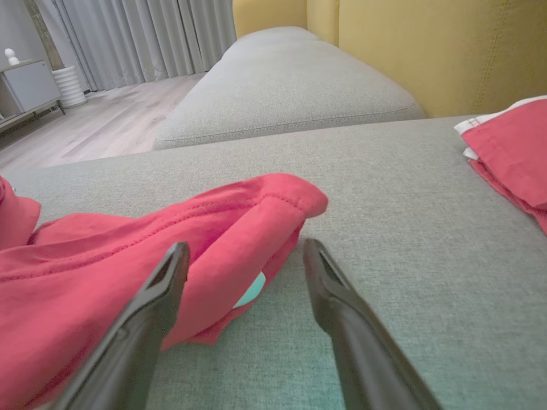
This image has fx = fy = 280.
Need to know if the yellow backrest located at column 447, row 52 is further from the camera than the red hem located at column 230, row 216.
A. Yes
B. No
A. Yes
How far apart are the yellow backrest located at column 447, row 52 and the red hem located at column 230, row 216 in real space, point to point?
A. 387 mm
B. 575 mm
B. 575 mm
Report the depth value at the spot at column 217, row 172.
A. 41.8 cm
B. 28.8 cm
B. 28.8 cm
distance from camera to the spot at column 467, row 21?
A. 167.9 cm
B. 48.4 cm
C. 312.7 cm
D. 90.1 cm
B. 48.4 cm
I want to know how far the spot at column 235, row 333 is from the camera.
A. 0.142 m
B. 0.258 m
A. 0.142 m
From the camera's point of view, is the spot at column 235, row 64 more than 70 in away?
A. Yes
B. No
B. No
